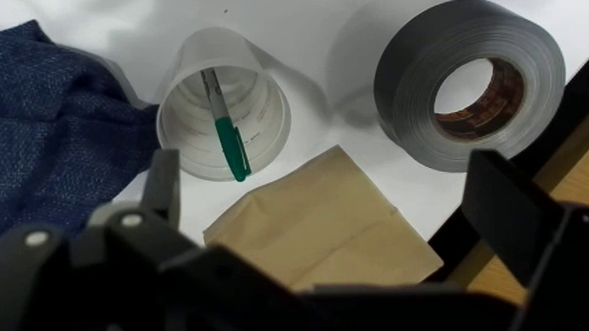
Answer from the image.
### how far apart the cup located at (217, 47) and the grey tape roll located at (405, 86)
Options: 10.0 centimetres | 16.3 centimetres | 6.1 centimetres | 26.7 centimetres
16.3 centimetres

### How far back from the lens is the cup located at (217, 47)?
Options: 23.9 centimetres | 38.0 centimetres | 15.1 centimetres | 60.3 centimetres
38.0 centimetres

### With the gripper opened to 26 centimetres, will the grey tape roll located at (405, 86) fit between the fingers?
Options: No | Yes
Yes

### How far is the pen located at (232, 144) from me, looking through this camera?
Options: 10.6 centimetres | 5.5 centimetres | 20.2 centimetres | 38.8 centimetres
38.8 centimetres

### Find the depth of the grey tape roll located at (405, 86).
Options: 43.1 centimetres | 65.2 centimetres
43.1 centimetres

